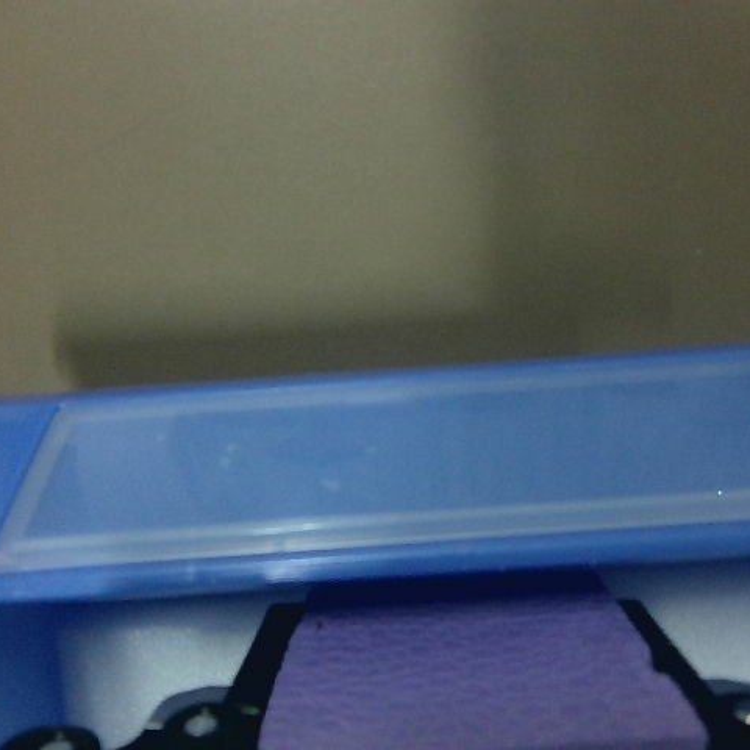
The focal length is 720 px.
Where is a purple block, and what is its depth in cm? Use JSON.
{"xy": [586, 660], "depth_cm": 11.6}
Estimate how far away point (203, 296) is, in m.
0.19
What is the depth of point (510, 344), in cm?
18.5
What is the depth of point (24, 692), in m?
0.14
